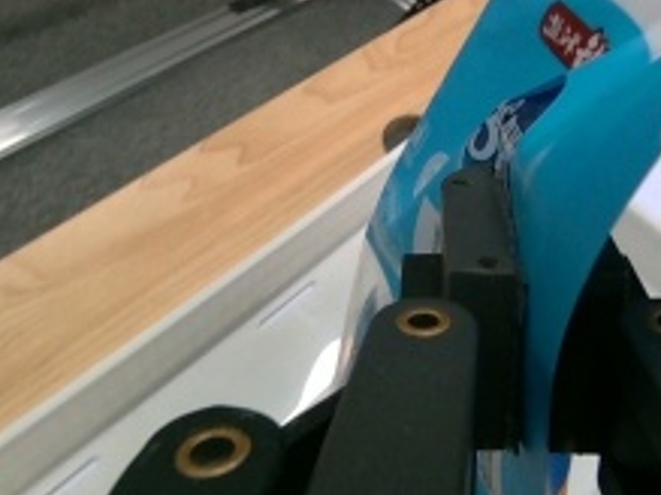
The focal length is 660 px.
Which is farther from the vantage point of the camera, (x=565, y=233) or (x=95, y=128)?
(x=95, y=128)

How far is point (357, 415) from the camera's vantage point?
0.202 ft

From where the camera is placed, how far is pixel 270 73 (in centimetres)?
138.4

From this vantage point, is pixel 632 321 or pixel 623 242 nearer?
pixel 632 321

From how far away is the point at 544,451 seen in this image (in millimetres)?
80

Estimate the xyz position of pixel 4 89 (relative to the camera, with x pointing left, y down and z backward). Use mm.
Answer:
(580, -289, -1279)

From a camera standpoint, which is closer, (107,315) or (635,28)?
(635,28)

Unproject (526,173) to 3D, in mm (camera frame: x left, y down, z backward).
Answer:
(-27, -10, -87)

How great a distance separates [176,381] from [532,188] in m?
0.24

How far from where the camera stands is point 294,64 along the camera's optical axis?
1.40m

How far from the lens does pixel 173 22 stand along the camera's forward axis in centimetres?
142.1

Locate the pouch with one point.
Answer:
[584,107]

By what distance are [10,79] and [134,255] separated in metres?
1.10

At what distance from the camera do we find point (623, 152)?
68 millimetres

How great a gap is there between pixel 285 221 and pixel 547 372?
0.30 m

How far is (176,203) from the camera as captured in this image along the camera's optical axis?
369mm

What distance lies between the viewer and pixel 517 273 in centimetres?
8.0

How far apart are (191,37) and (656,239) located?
4.089ft
